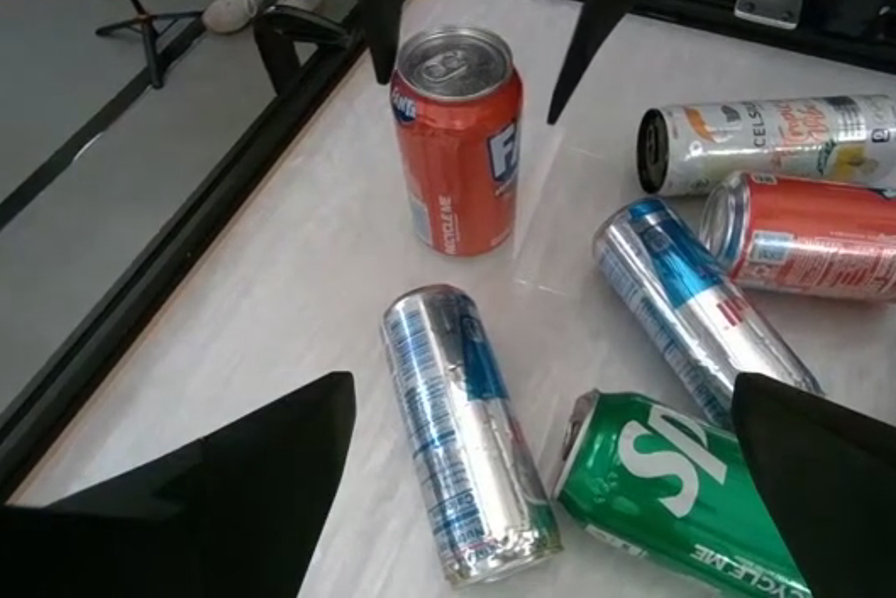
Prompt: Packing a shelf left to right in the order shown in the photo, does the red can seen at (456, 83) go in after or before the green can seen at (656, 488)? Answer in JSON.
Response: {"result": "before"}

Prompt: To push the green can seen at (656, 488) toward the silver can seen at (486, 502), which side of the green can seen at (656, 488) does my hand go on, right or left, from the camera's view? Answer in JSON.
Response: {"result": "right"}

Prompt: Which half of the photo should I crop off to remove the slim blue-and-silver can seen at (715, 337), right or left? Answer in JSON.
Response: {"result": "right"}

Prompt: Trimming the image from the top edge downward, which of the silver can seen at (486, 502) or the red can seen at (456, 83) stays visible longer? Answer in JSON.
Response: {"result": "the silver can"}

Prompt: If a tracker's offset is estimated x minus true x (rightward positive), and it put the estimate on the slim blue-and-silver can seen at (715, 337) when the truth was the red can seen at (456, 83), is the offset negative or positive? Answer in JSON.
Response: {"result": "positive"}

